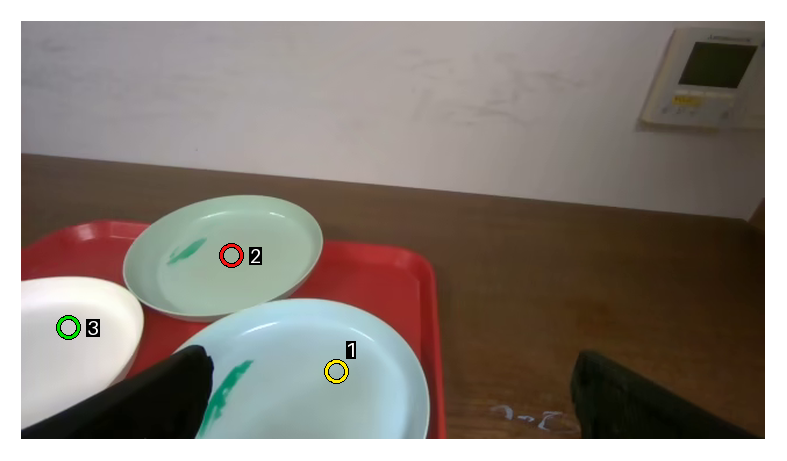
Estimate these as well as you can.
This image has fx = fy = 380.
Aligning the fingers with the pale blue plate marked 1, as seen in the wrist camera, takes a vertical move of 0.147 meters down.
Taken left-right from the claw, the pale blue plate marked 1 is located 0.041 meters left.
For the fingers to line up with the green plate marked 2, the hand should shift 0.170 meters left.
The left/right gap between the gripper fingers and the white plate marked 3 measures 0.265 meters left.
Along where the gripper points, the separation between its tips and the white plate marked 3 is 0.171 meters.
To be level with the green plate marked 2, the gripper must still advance 0.279 meters.
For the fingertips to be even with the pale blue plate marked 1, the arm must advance 0.144 meters.
